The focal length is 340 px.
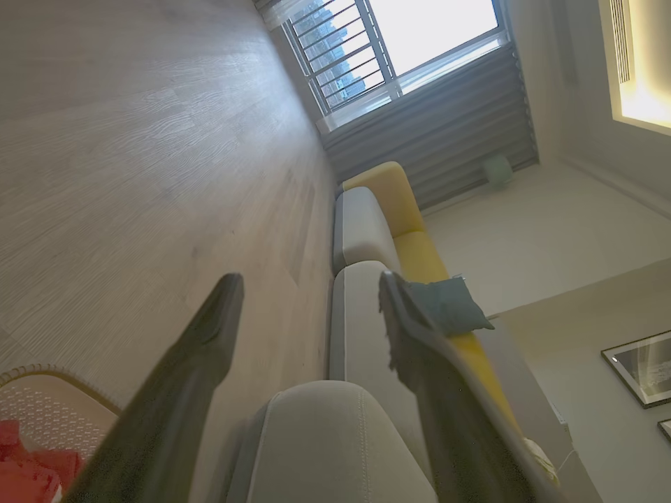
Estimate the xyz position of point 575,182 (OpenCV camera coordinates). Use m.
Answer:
(2.261, -0.650, 3.265)

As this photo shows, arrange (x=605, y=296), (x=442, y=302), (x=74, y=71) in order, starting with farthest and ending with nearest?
(x=605, y=296) > (x=442, y=302) > (x=74, y=71)

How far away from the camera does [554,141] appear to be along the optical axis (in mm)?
3553

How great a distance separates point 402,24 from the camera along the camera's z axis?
3.081 m

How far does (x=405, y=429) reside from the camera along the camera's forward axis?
1057 mm

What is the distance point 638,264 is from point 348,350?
7.100 ft

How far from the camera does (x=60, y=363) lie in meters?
0.492

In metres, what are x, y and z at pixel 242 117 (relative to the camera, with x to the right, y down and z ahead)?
(-0.445, -0.643, 1.600)

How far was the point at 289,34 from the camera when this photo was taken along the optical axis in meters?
3.036

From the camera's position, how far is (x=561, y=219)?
293.2 centimetres

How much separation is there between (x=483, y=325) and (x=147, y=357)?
1.778 meters

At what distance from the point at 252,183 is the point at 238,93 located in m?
0.571

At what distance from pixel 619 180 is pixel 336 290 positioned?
9.313 ft

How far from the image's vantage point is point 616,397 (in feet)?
6.423

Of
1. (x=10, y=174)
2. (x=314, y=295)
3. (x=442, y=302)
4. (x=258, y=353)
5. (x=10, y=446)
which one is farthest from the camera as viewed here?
(x=442, y=302)

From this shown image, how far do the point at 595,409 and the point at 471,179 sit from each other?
2.511 m

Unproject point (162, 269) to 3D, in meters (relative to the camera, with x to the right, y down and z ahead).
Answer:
(-0.398, 0.041, 0.769)

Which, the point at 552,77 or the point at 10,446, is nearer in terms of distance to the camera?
the point at 10,446

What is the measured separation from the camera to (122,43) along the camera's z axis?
2.992 feet

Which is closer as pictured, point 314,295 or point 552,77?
point 314,295

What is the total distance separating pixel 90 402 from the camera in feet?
1.264

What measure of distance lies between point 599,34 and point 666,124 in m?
0.868

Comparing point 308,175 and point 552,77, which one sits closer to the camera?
point 308,175
